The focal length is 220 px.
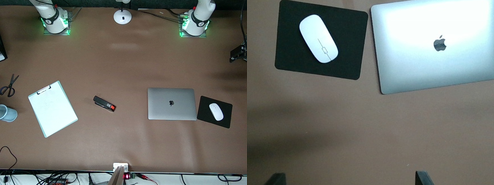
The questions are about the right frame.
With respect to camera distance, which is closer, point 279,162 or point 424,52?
point 424,52

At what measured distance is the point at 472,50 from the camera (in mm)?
530

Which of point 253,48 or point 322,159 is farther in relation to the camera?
point 322,159

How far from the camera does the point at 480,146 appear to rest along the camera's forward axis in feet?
1.91

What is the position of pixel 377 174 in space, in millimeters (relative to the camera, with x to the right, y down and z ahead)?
(18, 218, 582)

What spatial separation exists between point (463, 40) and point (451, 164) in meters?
0.32

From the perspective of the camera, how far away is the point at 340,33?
51.5cm

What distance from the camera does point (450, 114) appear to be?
1.845 ft

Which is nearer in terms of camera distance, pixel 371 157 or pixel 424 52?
pixel 424 52

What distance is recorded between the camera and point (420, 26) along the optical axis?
1.687ft

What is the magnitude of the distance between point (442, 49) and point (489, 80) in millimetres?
149

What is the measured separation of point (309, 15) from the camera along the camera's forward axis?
19.87 inches

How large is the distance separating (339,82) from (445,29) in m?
0.28

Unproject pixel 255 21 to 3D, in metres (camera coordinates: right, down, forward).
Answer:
(-0.267, -0.165, 0.502)

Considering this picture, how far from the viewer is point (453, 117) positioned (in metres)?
0.56

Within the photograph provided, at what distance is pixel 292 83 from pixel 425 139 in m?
0.37

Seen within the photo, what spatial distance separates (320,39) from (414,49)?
0.717ft

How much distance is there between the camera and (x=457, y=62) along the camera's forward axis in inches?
21.00

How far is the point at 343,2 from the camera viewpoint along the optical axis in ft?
1.65

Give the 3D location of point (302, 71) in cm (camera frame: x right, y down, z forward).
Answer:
(-16.4, -5.0, 52.6)

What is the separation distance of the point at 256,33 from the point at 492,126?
63.0cm
